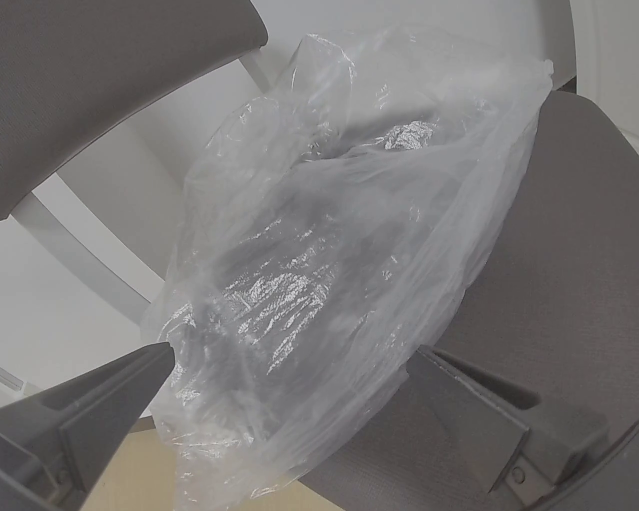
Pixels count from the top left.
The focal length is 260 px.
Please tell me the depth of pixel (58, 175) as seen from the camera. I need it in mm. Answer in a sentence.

Pixel (58, 175) has a depth from the camera of 184 mm.

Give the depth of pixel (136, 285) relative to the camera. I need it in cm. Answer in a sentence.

The distance from the camera to pixel (136, 285) is 20.9 cm.

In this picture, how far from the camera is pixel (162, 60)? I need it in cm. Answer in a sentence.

The range from the camera to pixel (162, 60) is 16.9 cm.

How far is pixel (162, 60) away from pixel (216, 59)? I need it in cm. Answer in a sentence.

A straight line from pixel (162, 60) to pixel (216, 59) would be 7.8 cm long.

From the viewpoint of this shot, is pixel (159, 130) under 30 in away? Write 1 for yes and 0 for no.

1

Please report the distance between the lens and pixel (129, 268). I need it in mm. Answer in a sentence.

From the viewpoint of this photo, pixel (129, 268) is 224 mm away.

